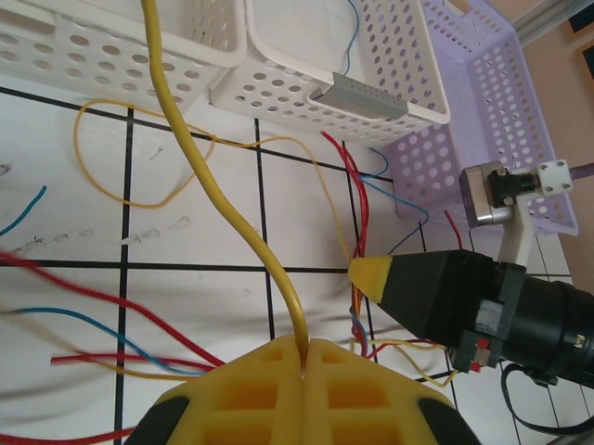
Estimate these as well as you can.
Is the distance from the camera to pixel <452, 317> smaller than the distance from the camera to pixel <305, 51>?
Yep.
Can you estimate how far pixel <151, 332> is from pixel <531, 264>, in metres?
0.540
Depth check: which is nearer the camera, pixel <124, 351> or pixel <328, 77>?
pixel <124, 351>
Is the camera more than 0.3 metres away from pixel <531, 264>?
Yep.
